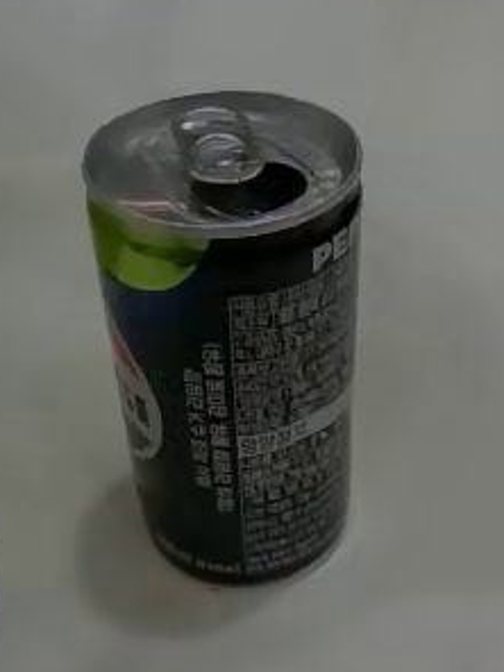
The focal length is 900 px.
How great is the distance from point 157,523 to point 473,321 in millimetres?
128

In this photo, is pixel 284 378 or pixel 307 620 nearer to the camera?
pixel 284 378

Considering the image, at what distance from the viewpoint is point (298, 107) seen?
18.2cm

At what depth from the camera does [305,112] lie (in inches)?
7.12

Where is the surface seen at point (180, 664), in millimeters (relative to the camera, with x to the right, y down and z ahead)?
(-15, 72, 199)

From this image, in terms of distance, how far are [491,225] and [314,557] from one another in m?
0.163

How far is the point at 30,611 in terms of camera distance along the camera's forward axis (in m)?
0.212

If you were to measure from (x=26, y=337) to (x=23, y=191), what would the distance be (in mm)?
91

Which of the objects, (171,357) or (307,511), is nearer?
(171,357)

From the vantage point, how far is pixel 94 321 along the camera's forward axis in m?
0.293

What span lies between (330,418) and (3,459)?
0.340 feet

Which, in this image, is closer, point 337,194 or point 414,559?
point 337,194

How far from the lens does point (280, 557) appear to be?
20.9 centimetres

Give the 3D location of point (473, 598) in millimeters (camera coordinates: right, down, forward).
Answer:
(52, 61, 207)

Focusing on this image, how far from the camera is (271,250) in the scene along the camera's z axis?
155mm

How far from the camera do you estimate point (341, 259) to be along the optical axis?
0.167m

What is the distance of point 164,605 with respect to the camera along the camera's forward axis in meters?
0.211
